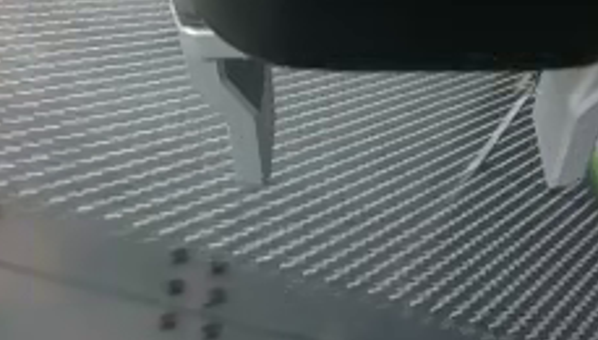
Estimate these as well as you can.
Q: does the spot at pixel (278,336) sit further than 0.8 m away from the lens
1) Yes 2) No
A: 2)
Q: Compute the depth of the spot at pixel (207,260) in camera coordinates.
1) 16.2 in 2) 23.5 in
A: 2)
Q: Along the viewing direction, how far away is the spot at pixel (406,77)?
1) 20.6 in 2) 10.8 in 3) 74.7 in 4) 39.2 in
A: 4)
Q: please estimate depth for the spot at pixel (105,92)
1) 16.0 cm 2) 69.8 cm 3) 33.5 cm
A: 2)
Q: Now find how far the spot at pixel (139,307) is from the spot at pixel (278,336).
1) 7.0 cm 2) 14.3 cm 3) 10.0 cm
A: 3)
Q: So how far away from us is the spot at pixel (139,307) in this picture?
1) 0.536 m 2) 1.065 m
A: 1)
